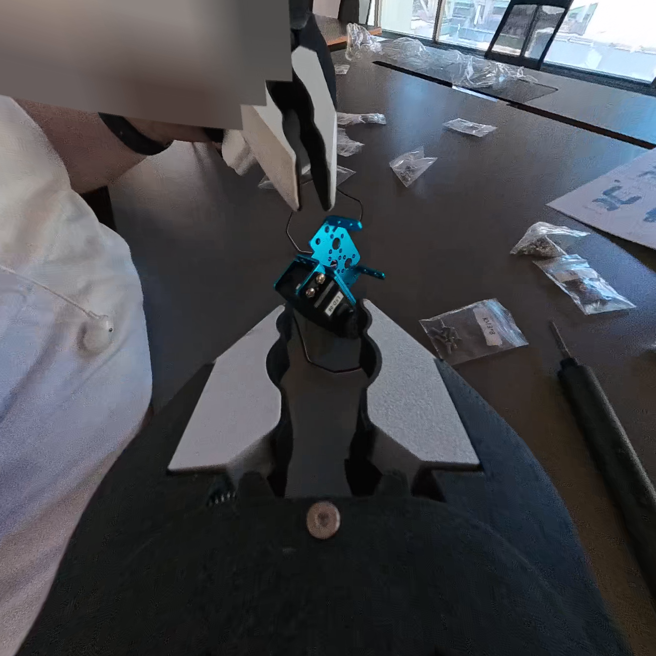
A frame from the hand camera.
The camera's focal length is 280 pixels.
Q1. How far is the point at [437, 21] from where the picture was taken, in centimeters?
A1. 330.7 centimeters

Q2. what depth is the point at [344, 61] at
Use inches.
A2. 25.1 inches

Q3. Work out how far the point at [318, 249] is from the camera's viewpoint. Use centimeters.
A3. 16.7 centimeters

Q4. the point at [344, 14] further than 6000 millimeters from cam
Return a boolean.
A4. False

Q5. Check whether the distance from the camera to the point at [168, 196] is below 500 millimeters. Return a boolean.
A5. True

